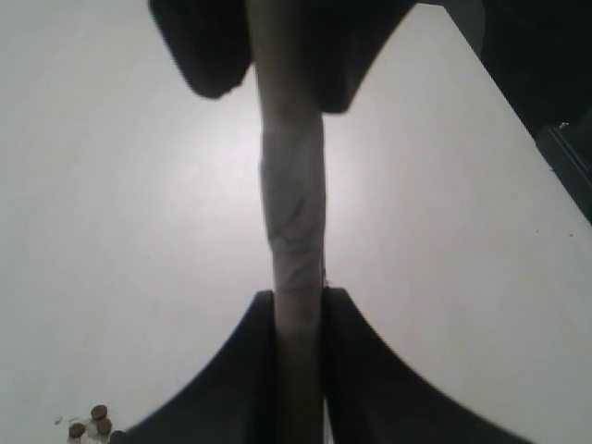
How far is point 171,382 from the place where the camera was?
266 millimetres

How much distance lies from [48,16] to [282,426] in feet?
2.09

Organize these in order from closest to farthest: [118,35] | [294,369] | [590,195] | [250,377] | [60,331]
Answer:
[250,377] → [294,369] → [60,331] → [590,195] → [118,35]

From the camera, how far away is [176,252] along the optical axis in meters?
0.34

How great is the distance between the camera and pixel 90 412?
0.25 metres

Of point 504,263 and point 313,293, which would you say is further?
point 504,263

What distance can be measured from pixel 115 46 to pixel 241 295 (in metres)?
0.39

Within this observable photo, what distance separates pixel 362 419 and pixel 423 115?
19.71 inches

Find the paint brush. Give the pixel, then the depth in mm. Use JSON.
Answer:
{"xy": [293, 223], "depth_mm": 89}

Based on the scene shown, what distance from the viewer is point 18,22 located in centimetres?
55.9

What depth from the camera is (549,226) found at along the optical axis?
0.41m

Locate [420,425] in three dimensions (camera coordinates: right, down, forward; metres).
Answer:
(0.017, 0.030, 0.061)

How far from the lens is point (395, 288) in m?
0.34

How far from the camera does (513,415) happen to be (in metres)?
0.28

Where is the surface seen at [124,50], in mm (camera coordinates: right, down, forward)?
(-201, -179, 544)

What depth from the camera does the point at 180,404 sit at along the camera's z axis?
0.07 meters

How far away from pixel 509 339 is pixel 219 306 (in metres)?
0.20

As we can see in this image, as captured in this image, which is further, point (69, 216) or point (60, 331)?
point (69, 216)
